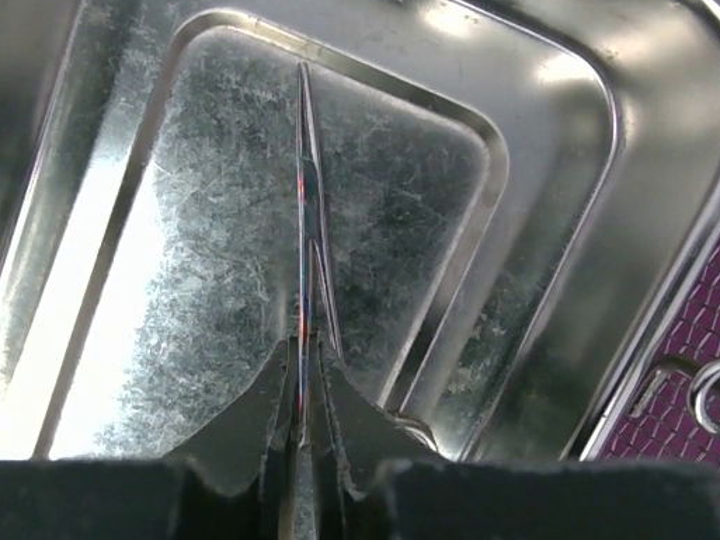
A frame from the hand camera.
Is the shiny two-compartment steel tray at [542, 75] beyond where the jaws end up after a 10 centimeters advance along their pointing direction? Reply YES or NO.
NO

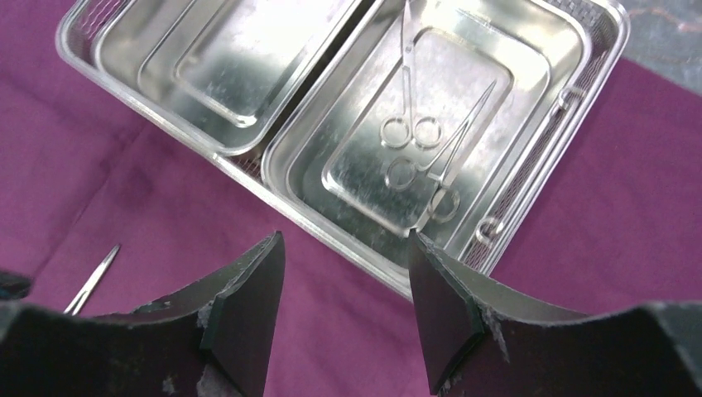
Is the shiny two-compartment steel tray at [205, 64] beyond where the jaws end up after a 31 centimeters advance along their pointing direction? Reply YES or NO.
NO

